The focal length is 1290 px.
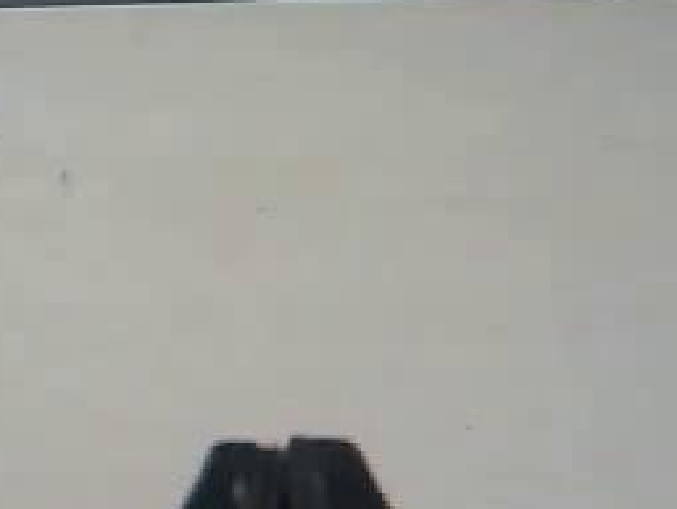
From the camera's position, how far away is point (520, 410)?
41.6 cm

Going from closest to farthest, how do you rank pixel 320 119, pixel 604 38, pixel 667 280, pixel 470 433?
pixel 470 433 → pixel 667 280 → pixel 320 119 → pixel 604 38

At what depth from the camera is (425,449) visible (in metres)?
0.400

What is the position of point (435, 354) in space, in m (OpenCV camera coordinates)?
(0.033, 0.033, 0.438)

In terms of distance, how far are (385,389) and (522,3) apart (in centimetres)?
32.3

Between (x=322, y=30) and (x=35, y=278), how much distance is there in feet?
0.795

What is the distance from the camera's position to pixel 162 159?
543mm

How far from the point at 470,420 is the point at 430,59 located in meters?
0.261

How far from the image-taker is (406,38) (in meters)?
0.647

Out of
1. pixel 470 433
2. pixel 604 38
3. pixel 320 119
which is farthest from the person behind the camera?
pixel 604 38

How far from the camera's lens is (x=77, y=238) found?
0.494 meters

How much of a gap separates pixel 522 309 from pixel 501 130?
13.1cm

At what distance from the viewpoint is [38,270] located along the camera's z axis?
47.6 cm

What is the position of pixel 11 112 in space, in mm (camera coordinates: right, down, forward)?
(-147, -64, 578)

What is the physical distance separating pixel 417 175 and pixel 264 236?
76mm

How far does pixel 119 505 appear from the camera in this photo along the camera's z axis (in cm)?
37.9

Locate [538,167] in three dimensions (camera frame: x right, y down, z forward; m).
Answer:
(0.083, -0.036, 0.542)

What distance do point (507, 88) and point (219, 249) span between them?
0.600 ft

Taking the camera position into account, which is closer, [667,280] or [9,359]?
[9,359]

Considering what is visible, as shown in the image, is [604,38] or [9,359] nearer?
[9,359]

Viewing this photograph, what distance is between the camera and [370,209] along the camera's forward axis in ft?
1.686

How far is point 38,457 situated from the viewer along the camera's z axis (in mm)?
395
